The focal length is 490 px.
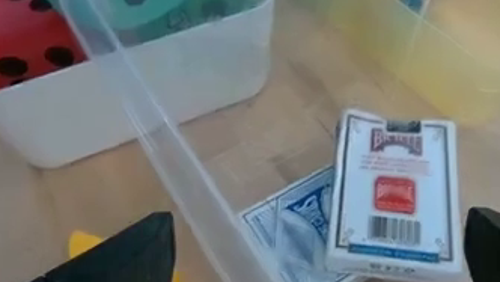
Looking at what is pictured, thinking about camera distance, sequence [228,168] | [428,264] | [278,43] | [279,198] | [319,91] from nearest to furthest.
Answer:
[428,264] < [279,198] < [228,168] < [319,91] < [278,43]

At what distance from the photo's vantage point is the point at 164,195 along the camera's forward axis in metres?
0.312

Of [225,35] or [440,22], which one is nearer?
[225,35]

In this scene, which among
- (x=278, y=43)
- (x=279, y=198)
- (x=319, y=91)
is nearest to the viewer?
(x=279, y=198)

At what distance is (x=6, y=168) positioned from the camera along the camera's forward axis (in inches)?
13.27

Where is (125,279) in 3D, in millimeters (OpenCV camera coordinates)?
(-20, 22, 80)

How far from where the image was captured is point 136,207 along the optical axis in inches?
12.17

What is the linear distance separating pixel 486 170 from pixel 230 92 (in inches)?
6.86

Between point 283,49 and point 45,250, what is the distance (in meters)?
0.217

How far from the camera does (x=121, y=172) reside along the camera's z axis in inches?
12.83

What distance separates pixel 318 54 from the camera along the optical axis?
0.374 m

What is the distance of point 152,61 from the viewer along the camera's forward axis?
28.7 cm

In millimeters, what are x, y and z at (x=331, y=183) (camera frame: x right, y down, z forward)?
(44, 23, 260)

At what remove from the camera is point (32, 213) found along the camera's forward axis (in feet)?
1.030

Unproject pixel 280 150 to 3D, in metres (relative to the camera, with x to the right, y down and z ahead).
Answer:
(0.021, 0.006, 0.324)

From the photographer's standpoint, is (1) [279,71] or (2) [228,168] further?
(1) [279,71]

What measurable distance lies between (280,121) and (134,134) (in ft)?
0.322

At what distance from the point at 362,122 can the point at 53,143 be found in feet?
0.618

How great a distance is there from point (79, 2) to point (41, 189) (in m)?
0.151

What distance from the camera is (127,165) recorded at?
1.079 ft

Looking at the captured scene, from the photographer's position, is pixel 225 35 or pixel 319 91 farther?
pixel 319 91

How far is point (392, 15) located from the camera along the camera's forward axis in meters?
0.319

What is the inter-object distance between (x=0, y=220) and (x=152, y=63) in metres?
0.139
